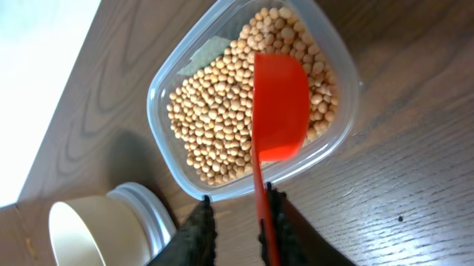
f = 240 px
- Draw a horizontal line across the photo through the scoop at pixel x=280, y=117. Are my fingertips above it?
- No.
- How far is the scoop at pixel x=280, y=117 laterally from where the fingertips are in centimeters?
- Right by 2.3 cm.
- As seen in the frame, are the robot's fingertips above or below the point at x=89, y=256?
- Above.
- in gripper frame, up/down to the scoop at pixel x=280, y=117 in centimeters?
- Up by 2.7 cm.
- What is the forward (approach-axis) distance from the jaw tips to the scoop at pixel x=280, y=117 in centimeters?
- 4.2 cm.
